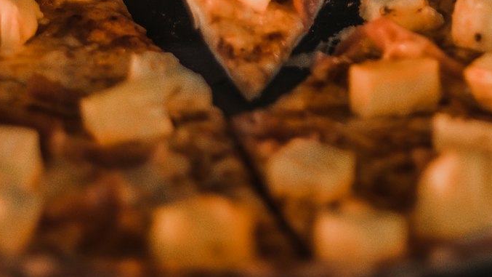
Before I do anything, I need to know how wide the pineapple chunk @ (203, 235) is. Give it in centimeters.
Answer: 3.3 cm
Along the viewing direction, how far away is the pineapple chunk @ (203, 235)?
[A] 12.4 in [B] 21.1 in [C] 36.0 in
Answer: B
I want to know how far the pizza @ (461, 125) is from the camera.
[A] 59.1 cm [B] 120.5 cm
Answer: A
